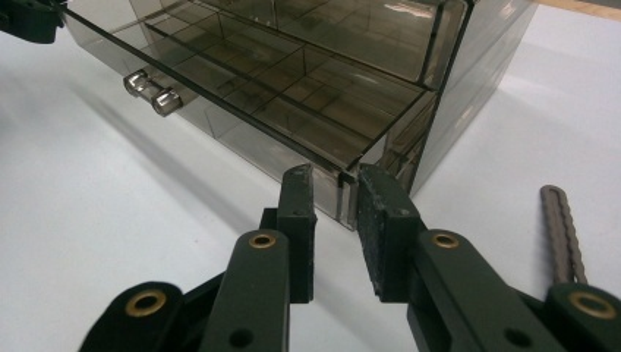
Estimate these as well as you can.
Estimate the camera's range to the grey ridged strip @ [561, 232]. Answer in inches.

5.8 inches

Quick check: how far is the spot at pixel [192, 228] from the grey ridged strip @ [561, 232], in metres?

0.179 metres

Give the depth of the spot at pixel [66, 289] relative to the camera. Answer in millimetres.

148 millimetres

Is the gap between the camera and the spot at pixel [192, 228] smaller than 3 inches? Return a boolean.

false

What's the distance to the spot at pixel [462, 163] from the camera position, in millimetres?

182 millimetres

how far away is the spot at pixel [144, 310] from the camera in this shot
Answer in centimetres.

5.4 centimetres

